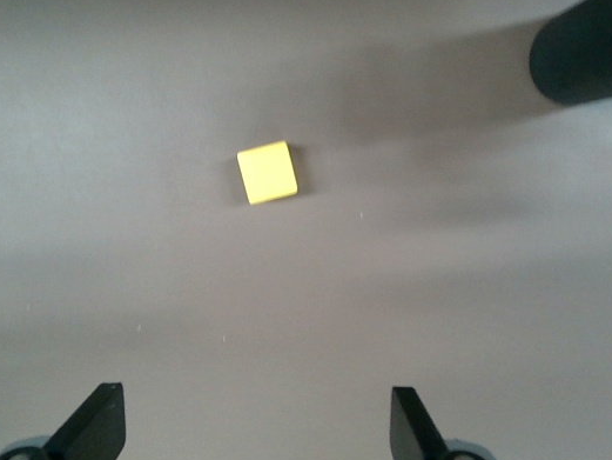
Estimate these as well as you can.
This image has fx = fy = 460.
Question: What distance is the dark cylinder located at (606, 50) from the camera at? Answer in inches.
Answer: About 13.9 inches.

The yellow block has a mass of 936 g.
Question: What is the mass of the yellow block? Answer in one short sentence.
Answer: The yellow block has a mass of 936 g.

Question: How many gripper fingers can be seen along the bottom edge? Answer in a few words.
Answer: Two gripper fingers

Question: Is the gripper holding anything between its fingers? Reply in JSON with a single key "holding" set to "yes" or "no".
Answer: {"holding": "no"}

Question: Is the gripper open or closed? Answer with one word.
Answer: Open

